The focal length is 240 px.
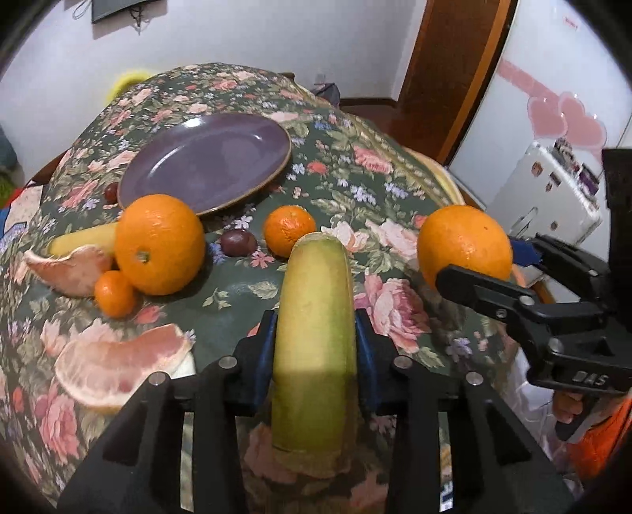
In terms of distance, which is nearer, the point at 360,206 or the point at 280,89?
the point at 360,206

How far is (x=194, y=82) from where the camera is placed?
405mm

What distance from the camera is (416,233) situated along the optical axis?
0.737 feet

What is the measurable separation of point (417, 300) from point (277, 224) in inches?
4.38

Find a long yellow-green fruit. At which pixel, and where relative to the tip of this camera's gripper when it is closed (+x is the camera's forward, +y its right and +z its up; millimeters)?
[314,336], offset (-40, -1, 3)

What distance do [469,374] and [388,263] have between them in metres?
0.119

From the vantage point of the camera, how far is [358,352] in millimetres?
93

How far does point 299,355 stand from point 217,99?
1.593 ft

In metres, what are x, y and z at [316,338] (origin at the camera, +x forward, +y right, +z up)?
(0.091, 0.000, -0.032)

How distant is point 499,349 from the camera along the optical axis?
0.153 meters

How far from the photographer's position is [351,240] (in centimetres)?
18.9

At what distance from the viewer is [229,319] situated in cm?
13.8

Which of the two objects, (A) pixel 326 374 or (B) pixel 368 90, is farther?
(B) pixel 368 90

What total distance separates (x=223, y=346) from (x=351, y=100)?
2.177m

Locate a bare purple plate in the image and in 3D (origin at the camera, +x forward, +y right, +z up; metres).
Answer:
[205,158], at (0.235, -0.123, 0.107)

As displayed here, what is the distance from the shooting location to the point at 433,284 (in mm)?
124

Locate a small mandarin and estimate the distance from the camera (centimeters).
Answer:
(289, 230), 15.8 centimeters

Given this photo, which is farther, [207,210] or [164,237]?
[207,210]

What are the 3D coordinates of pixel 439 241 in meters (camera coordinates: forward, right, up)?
(0.116, 0.064, 0.007)

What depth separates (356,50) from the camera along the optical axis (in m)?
1.346
